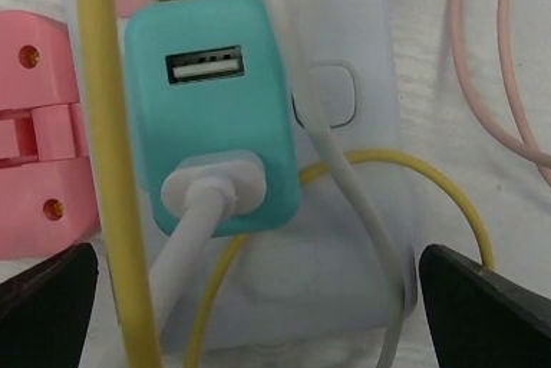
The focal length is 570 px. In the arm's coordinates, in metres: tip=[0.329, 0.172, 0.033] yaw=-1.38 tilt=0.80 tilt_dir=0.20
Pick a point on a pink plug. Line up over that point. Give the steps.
Pink plug: at (10, 190)
Going straight down, the gripper lands at: (257, 259)
Gap right in the image ≈ -0.067 m
Gap up in the image ≈ 0.018 m
Image right, in the arm's axes = (cos(yaw), sin(yaw)) = (cos(-1.38), sin(-1.38)) = (0.190, -0.982)
Image up, in the arm's axes = (-sin(yaw), cos(yaw)) = (0.982, 0.190)
Move = gap right × image right + gap up × image up = -0.067 × (0.190, -0.982) + 0.018 × (0.982, 0.190) = (0.005, 0.069) m
New position = tip + move = (0.329, 0.172) + (0.005, 0.069) = (0.334, 0.241) m
Distance to move = √(0.005² + 0.069²) = 0.069 m
Lined up before the move (within 0.02 m)? 0.069 ≥ 0.02, so no
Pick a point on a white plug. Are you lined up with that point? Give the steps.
White plug: at (237, 174)
Going straight down, the gripper lands at: (257, 259)
Gap right in the image ≈ -0.001 m
Gap up in the image ≈ 0.025 m
Image right, in the arm's axes = (cos(yaw), sin(yaw)) = (cos(-1.38), sin(-1.38)) = (0.190, -0.982)
Image up, in the arm's axes = (-sin(yaw), cos(yaw)) = (0.982, 0.190)
Move = gap right × image right + gap up × image up = -0.001 × (0.190, -0.982) + 0.025 × (0.982, 0.190) = (0.024, 0.006) m
New position = tip + move = (0.329, 0.172) + (0.024, 0.006) = (0.353, 0.178) m
Distance to move = √(0.024² + 0.006²) = 0.025 m
Lined up (within 0.02 m)? 0.025 ≥ 0.02, so no
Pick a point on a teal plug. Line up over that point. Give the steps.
Teal plug: at (208, 92)
Going straight down, the gripper lands at: (257, 259)
Gap right in the image ≈ -0.007 m
Gap up in the image ≈ 0.038 m
Image right, in the arm's axes = (cos(yaw), sin(yaw)) = (cos(-1.38), sin(-1.38)) = (0.190, -0.982)
Image up, in the arm's axes = (-sin(yaw), cos(yaw)) = (0.982, 0.190)
Move = gap right × image right + gap up × image up = -0.007 × (0.190, -0.982) + 0.038 × (0.982, 0.190) = (0.036, 0.014) m
New position = tip + move = (0.329, 0.172) + (0.036, 0.014) = (0.365, 0.186) m
Distance to move = √(0.036² + 0.014²) = 0.039 m
Lined up before the move (within 0.02 m)? 0.039 ≥ 0.02, so no
